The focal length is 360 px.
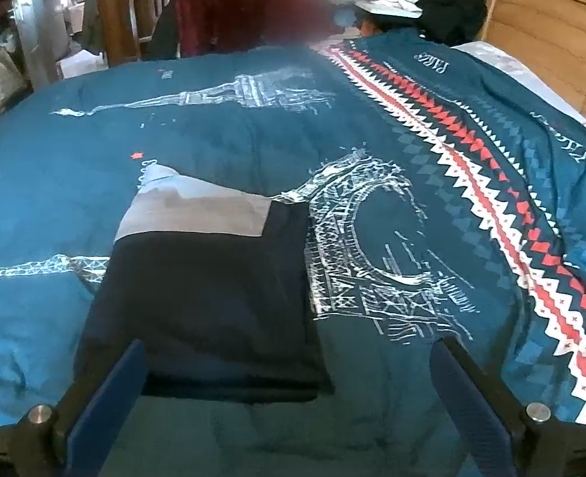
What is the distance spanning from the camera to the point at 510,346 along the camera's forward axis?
0.323m

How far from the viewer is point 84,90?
0.941 meters

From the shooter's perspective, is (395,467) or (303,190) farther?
(303,190)

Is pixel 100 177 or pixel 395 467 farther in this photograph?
pixel 100 177

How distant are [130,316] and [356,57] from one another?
1.072 m

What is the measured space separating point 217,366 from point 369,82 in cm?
84.0

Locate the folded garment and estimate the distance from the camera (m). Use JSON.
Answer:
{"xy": [206, 310], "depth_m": 0.367}

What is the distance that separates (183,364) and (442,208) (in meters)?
0.424

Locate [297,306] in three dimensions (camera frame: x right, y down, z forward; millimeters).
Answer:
(5, 74, 383)

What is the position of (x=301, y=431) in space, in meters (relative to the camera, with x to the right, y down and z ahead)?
(0.009, 0.184, 0.303)

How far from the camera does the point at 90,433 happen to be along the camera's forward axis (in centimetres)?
6.7

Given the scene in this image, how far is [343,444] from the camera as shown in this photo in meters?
0.291

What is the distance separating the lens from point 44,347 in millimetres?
344

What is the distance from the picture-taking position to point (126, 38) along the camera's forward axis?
168.2 cm

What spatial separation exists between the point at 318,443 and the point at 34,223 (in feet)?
1.866

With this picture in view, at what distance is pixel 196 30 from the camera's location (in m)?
1.349

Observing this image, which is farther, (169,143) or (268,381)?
(169,143)

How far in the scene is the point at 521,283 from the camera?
1.307 feet
